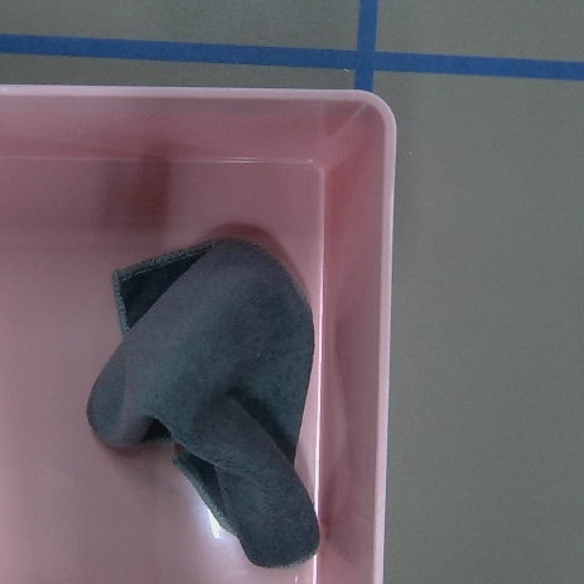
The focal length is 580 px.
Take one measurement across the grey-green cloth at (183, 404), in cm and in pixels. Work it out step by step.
Physical size ≈ 11.6 cm
Edges: (87, 407), (304, 401)
Apparent size = √((304 − 87)² + (407 − 401)²) = 217 px
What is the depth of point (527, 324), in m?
0.333
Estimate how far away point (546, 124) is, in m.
0.327
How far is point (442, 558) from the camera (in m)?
0.341
